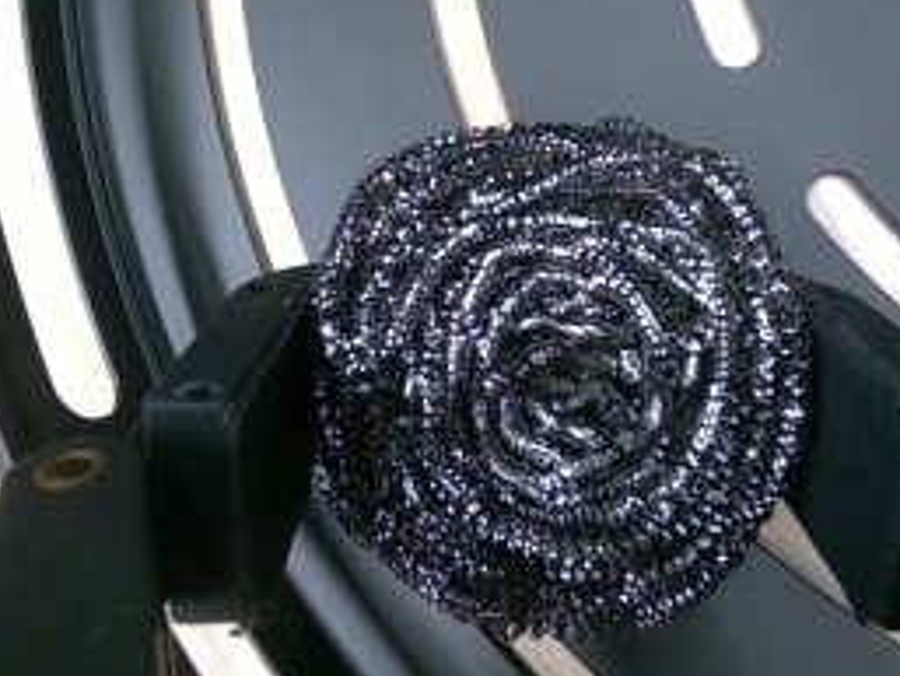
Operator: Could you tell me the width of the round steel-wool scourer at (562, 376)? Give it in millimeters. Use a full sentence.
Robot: From the image, the width of the round steel-wool scourer at (562, 376) is estimated at 49 millimeters.
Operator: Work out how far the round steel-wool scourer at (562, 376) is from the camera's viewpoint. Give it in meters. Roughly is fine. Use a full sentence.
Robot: In this image, the depth of the round steel-wool scourer at (562, 376) is roughly 0.07 meters.
